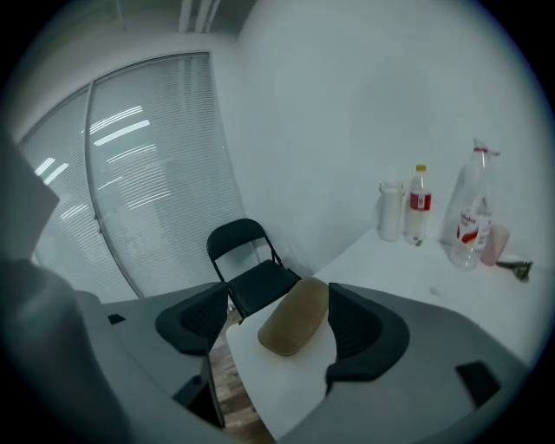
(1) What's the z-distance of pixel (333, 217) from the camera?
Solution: ~59.2 cm
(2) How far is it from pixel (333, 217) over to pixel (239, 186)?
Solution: ~74.7 cm
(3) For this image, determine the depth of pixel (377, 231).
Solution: ~43.6 cm
